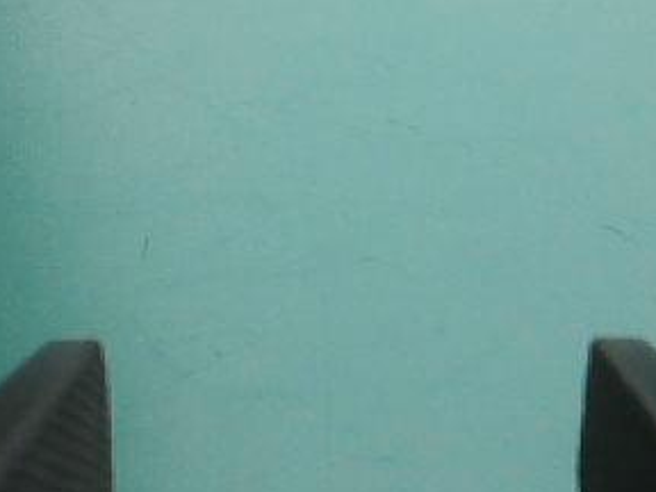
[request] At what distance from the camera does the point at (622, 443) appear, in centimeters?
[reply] 10.7 cm
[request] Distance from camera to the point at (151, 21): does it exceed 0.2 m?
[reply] yes
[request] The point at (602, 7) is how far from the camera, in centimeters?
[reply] 32.8 cm
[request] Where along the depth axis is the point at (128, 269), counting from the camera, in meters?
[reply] 0.270 m
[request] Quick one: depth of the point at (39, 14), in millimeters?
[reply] 309 mm
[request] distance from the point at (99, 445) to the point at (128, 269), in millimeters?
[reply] 156 mm
